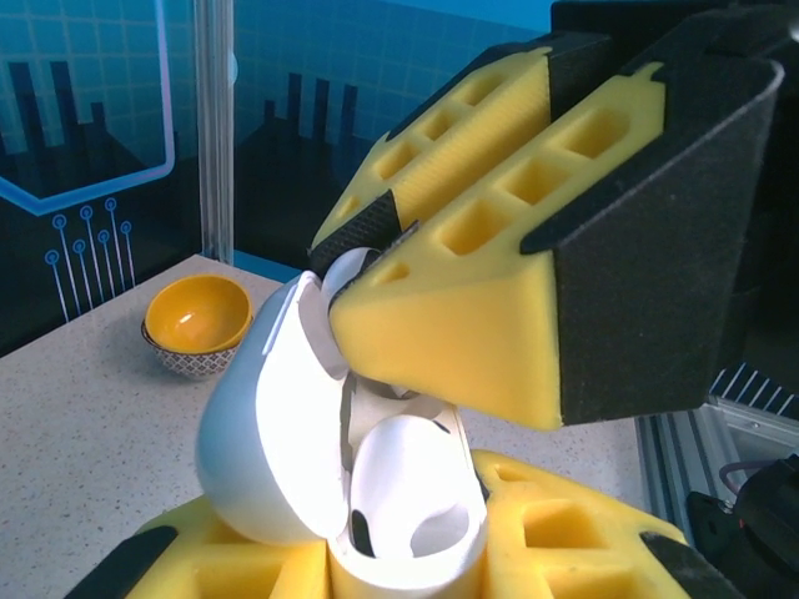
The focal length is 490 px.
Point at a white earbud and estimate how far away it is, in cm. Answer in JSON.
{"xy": [408, 477], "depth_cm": 6.0}
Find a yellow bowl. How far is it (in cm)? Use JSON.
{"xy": [201, 315], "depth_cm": 57.3}
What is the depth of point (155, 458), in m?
0.457
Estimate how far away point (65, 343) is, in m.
0.569
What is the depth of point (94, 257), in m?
0.625
